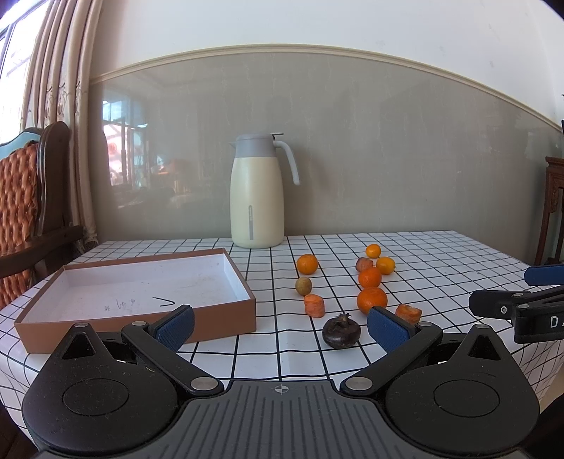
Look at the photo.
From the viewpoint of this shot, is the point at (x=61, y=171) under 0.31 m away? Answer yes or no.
No.

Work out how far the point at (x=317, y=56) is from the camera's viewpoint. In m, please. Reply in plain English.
Roughly 0.629 m.

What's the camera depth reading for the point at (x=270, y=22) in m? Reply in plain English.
Around 0.601 m.

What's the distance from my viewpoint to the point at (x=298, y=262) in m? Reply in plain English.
Its depth is about 0.478 m.

